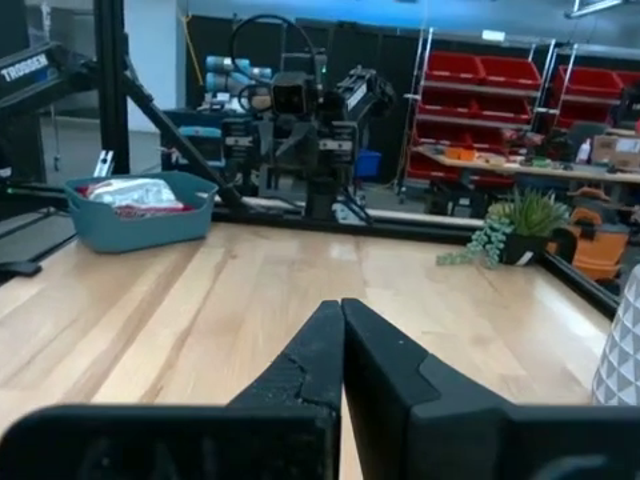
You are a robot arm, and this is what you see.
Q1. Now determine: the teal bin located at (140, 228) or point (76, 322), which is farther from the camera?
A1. the teal bin located at (140, 228)

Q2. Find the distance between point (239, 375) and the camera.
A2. 36.6 cm

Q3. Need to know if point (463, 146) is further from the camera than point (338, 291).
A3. yes

